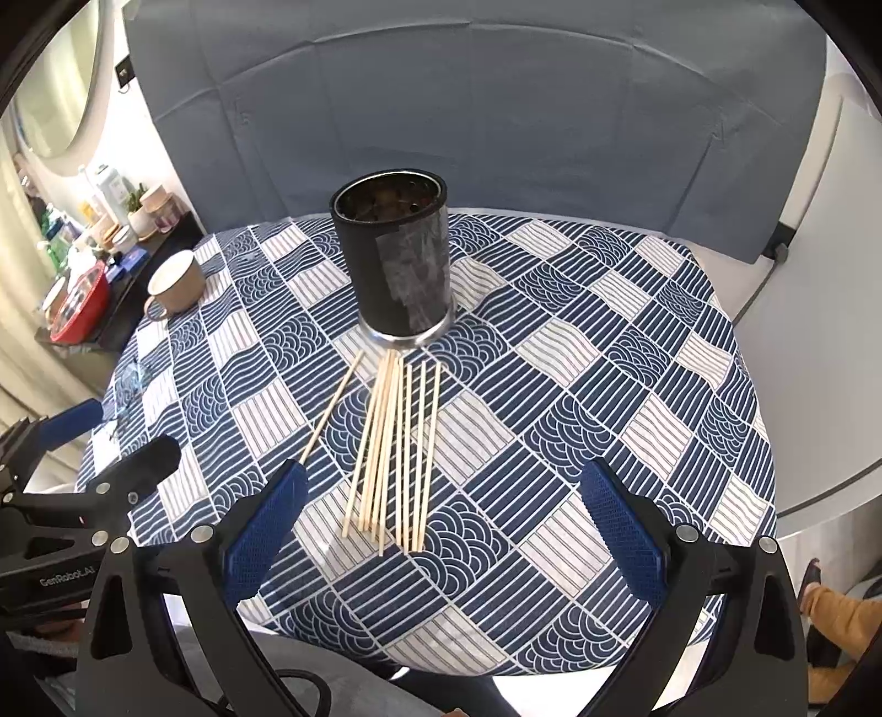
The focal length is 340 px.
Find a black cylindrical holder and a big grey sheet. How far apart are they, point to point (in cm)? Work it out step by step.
Black cylindrical holder: at (393, 207), depth ≈ 32.7 cm
Big grey sheet: at (589, 98), depth ≈ 31.5 cm
Gap in the image plane ≈ 31.8 cm
Depth gap = 32.7 - 31.5 = 1.2 cm
Distance = √(gap in the image plane² + depth gap²) = √(31.8² + 1.2²) = 31.8 cm
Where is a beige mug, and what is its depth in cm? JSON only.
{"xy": [176, 284], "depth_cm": 38.9}
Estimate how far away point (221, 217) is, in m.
0.543
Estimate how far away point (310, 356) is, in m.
0.379
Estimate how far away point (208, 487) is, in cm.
29.1
